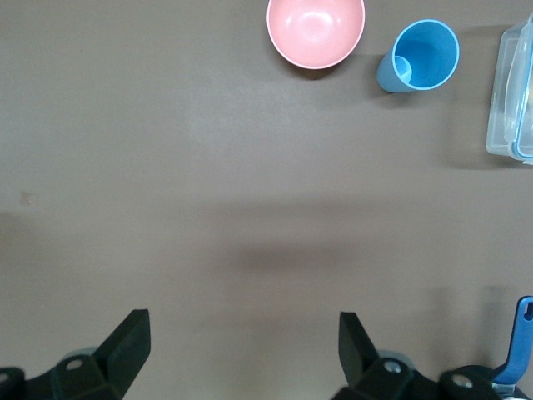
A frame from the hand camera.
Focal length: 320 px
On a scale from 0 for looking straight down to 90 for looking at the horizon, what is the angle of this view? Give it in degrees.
9°
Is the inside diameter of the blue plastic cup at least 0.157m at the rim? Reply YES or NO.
NO
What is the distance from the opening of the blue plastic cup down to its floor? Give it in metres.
0.104m
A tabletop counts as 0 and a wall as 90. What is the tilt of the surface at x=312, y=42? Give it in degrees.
7°
